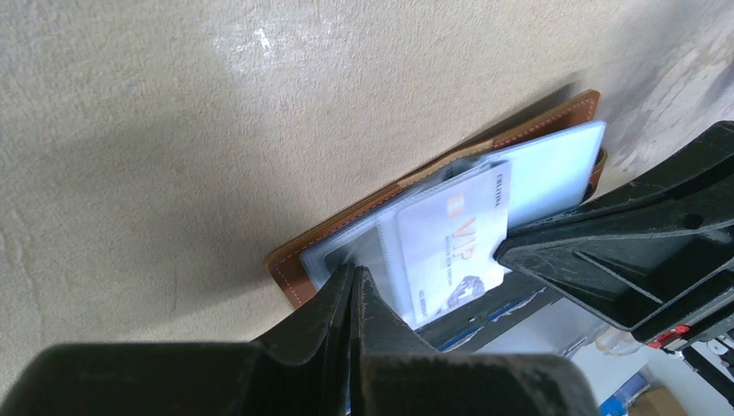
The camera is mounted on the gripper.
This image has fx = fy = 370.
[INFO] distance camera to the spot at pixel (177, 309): 12 centimeters
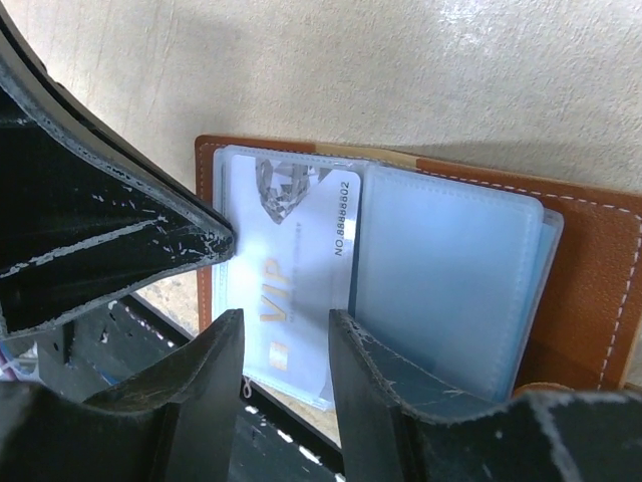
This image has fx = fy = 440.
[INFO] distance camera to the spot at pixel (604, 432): 3 centimeters
